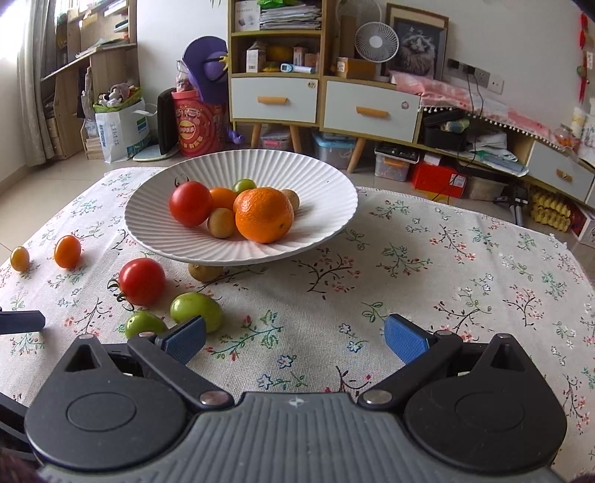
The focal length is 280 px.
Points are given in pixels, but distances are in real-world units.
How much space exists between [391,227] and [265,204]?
140mm

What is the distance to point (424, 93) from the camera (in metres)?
0.78

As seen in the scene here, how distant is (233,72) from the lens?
35.69 inches

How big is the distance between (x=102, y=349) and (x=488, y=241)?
0.34 metres

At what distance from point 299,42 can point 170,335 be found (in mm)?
1231

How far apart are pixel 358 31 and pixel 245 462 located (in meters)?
1.19

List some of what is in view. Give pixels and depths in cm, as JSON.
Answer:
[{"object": "white bowl", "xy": [327, 193], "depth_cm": 24.6}, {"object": "red tomato", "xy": [142, 281], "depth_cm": 16.8}]

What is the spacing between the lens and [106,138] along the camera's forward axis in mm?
1125

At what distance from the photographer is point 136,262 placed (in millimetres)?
173

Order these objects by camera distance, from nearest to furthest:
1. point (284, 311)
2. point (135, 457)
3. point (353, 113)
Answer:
point (135, 457) < point (284, 311) < point (353, 113)

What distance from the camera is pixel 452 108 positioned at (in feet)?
2.56

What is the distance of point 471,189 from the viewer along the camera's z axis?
3.177ft

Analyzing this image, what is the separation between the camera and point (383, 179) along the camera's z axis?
105.9cm

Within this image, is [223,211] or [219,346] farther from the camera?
[223,211]

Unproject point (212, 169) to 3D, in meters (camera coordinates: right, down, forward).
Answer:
(-0.091, -0.091, 0.286)

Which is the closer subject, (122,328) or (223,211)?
(122,328)

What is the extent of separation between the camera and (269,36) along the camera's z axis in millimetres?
852

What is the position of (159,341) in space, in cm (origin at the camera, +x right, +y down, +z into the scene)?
(-4.7, 3.1, 8.4)
